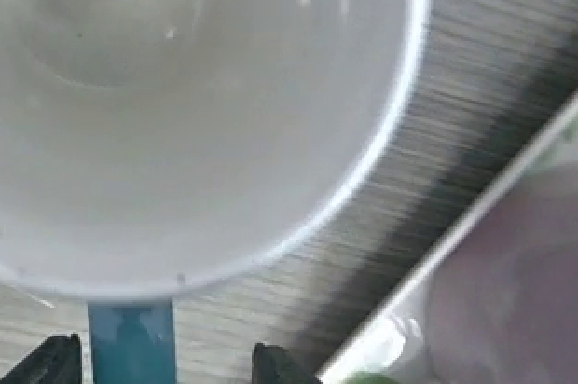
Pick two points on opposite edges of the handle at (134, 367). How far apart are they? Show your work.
True span ≈ 1.4 cm
Edges: (93, 370), (173, 366)
Span in pixels = √((173 - 93)² + (370 - 366)²) = 80 px
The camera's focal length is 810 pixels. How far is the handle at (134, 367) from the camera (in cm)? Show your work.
Distance from the camera = focal length · true span / span in pixels = 810 · 1.4 / 80 = 14.2 cm
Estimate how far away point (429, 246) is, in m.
0.234
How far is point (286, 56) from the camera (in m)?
0.135
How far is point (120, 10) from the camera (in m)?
0.202
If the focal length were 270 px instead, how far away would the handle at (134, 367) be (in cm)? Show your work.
Distance from the camera = focal length · true span / span in pixels = 270 · 1.4 / 80 = 4.7 cm
